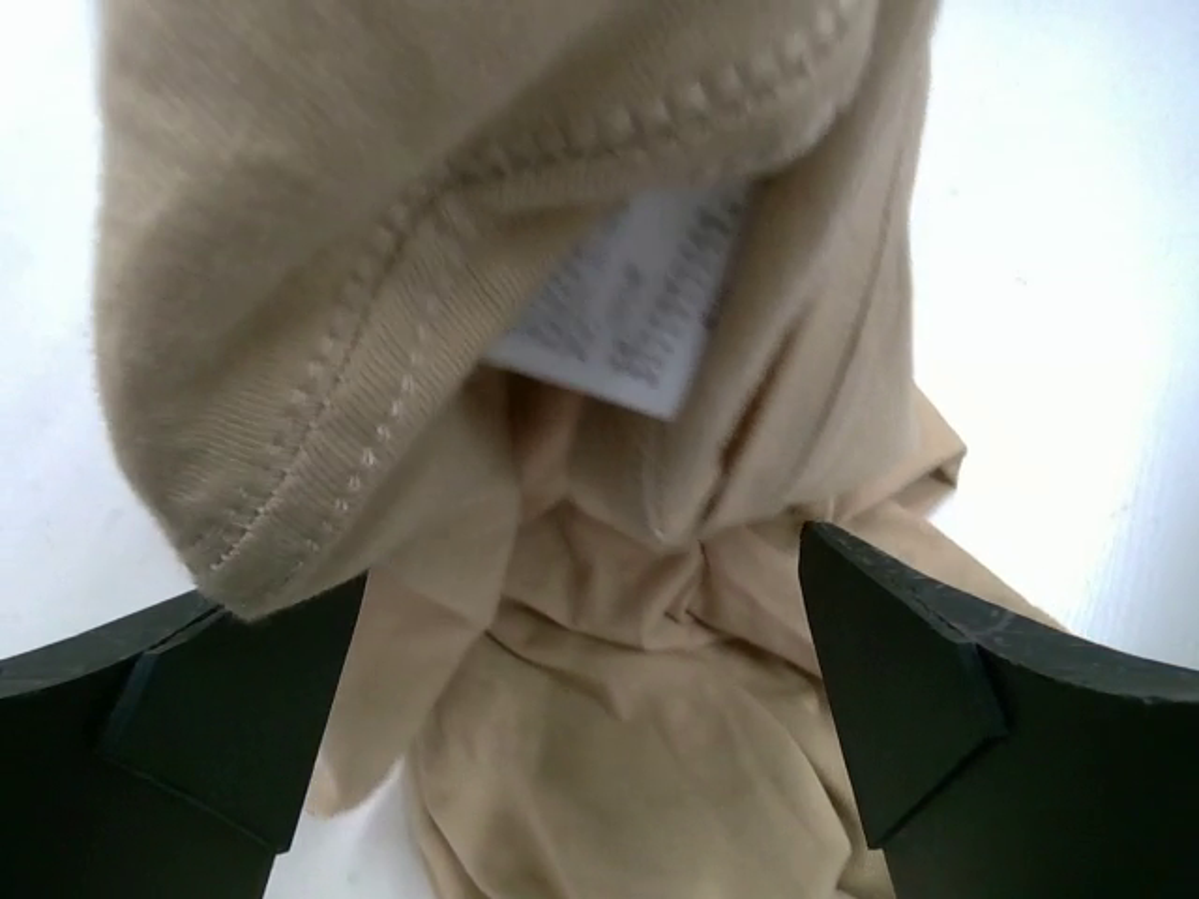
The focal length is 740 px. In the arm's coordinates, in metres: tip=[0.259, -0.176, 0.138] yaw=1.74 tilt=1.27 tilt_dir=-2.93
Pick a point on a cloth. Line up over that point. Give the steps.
Cloth: at (619, 703)
Where the gripper would land: (627, 620)
Gap right in the image: about -0.004 m
Gap up in the image: about -0.026 m
Image right, in the arm's axes = (cos(yaw), sin(yaw)) = (cos(1.74), sin(1.74)) = (-0.168, 0.986)
Image up, in the arm's axes = (-sin(yaw), cos(yaw)) = (-0.986, -0.168)
Move = gap right * image right + gap up * image up = -0.004 * (-0.168, 0.986) + (-0.026) * (-0.986, -0.168) = (0.026, 0.000) m
Goal = tip + move = (0.259, -0.176) + (0.026, 0.000) = (0.285, -0.176) m
Length of the move = sqrt(0.026^2 + 0.000^2) = 0.026 m
Lined up already (within 0.02 m)? 0.026 >= 0.02, so no
